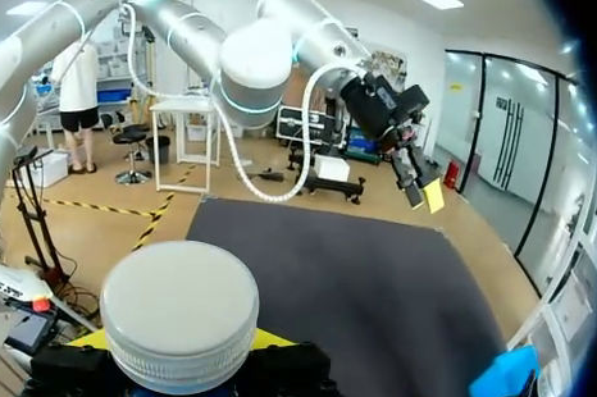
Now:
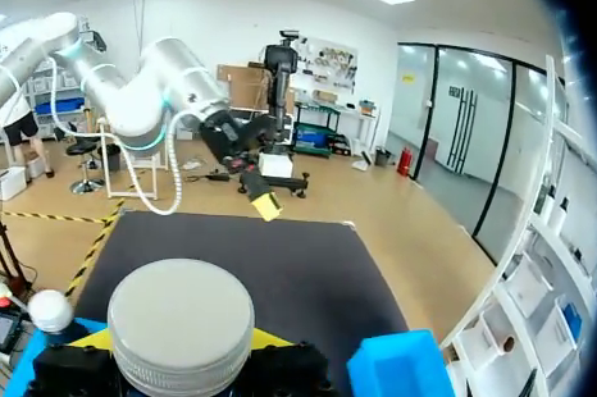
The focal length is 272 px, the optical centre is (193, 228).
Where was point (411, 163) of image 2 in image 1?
[458, 175]
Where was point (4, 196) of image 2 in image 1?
[44, 182]
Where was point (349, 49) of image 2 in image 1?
[398, 53]
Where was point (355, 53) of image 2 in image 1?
[405, 58]
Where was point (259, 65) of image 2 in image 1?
hidden
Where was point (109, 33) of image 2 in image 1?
hidden
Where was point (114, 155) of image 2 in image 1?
[164, 147]
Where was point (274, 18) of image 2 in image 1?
hidden
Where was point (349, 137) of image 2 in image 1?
hidden
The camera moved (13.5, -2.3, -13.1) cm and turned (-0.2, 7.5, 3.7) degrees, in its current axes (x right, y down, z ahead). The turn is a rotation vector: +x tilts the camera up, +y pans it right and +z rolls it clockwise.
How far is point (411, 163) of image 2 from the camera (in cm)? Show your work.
Same point in image 1: (458, 175)
Lens distortion: too large to triangulate
Depth ~ 332.6 cm
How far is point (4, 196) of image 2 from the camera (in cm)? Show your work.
Same point in image 1: (44, 182)
Lens distortion: too large to triangulate
Depth ~ 225.9 cm
